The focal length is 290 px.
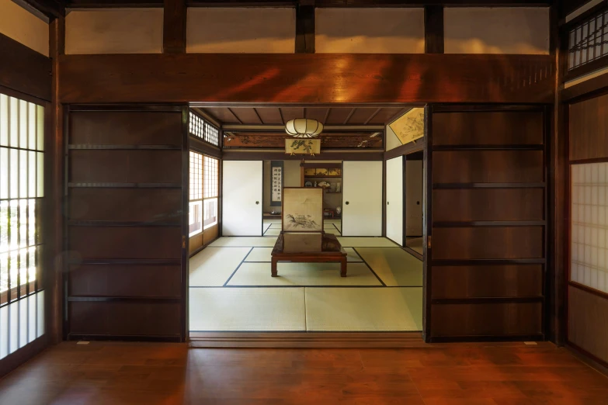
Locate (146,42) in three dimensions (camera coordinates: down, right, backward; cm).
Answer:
(-132, -130, -235)

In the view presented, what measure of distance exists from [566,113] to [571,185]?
22.9 inches

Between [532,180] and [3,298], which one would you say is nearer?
[3,298]

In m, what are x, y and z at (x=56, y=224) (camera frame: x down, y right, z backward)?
(0.18, -2.03, -2.34)

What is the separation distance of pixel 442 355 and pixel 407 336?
0.30 m

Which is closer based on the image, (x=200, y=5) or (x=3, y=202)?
(x=3, y=202)

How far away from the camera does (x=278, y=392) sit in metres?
1.81

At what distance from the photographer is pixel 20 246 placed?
213cm

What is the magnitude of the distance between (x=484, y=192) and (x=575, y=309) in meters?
1.14

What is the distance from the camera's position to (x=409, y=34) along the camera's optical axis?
2.36 metres

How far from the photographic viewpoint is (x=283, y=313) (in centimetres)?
287

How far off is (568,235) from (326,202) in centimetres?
913

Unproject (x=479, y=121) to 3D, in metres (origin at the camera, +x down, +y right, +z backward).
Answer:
(-0.67, 1.46, -2.38)

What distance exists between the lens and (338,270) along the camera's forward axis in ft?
14.2

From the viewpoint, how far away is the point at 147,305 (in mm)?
2395

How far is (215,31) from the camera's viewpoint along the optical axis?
2.37 meters

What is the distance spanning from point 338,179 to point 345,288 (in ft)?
27.4

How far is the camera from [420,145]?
484 centimetres

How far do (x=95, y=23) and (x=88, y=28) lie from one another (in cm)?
8

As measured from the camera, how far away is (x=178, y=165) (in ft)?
7.84
